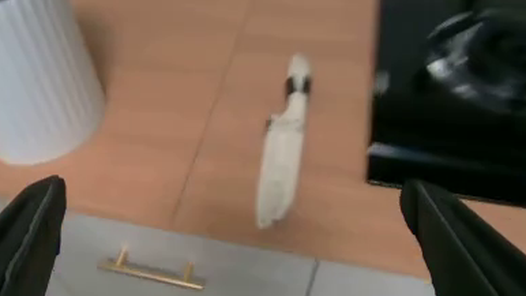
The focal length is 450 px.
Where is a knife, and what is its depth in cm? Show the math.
Pixel: (284, 161)
Edge pixels: (265, 138), (303, 145)
Apparent span = √((303 − 265)² + (145 − 138)²) = 39 px
True span ≈ 4.3 cm
Distance from the camera = focal length × true span / apparent span = 450 × 4.3 / 39 = 49.6 cm
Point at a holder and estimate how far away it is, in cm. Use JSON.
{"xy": [8, 72], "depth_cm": 41.7}
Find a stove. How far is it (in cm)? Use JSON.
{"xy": [506, 93], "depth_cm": 52.5}
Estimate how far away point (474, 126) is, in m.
0.504
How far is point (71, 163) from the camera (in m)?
0.521
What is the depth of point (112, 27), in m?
0.669
